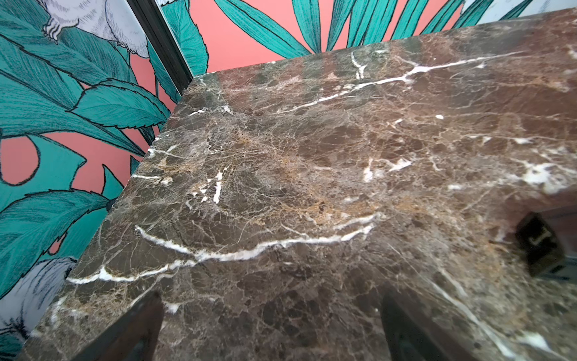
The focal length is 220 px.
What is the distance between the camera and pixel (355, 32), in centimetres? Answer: The camera is 37.2 centimeters from pixel (355, 32).
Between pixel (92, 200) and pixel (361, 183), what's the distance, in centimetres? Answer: It's about 33.6 centimeters.
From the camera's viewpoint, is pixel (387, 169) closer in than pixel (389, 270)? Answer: nope
